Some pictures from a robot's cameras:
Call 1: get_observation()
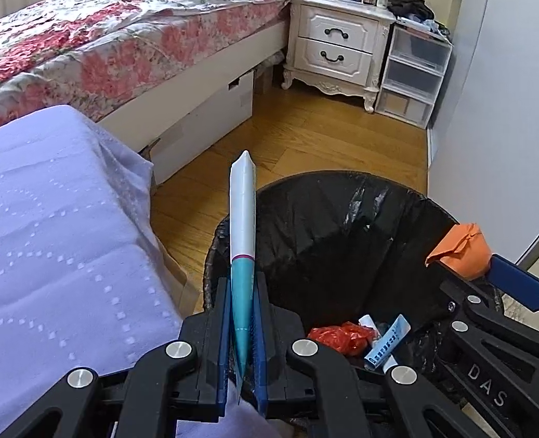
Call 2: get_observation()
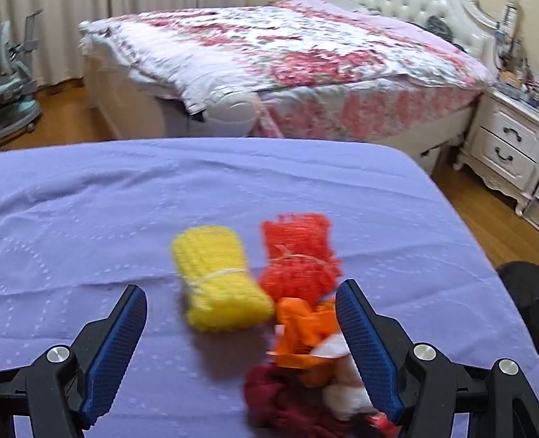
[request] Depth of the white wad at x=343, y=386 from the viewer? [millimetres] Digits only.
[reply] 155
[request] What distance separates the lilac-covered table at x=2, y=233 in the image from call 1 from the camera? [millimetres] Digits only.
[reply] 151
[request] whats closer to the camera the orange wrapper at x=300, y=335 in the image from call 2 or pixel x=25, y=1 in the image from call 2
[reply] orange wrapper at x=300, y=335 in the image from call 2
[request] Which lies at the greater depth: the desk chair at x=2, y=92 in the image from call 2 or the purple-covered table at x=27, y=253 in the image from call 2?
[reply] desk chair
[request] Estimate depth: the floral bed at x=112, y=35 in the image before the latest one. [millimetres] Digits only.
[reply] 580
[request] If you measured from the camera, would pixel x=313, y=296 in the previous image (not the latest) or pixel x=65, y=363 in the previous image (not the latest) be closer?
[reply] pixel x=65, y=363 in the previous image (not the latest)
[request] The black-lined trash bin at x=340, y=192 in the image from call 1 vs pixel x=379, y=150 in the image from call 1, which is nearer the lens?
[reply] black-lined trash bin at x=340, y=192 in the image from call 1
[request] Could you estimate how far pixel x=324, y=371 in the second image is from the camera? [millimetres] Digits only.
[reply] 164
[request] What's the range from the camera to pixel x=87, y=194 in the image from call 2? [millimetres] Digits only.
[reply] 280
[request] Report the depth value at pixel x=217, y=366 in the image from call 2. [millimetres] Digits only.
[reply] 179
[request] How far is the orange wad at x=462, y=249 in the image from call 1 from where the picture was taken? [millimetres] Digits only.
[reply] 161
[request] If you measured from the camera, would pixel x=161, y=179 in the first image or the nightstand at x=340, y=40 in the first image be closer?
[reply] pixel x=161, y=179 in the first image
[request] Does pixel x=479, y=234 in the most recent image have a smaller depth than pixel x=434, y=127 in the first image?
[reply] Yes
